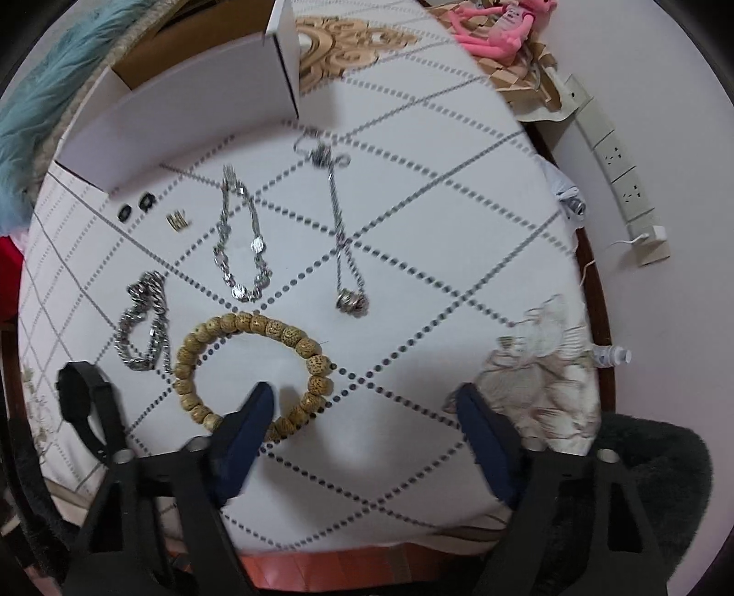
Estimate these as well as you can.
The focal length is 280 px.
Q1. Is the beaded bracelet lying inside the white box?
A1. No, it is lying on the tablecloth in front of the gripper.

Q2. Checking: how far is the point at (x=162, y=280) from my camera right now? Measure in cm. A rough figure will do.
A2. 14 centimeters

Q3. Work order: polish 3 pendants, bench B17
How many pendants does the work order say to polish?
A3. The work order says to polish 3 pendants.

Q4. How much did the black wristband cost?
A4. Can't tell from the photo.

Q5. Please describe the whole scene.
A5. Several pieces of jewelry, including silver chains and a tan beaded bracelet, are spread on a table with a white cloth patterned with dotted diagonal lines. An open white box sits at the back, and a black wristband lies on the left. Dark gripper fingers reach in from the bottom, and wall sockets are visible on the right.

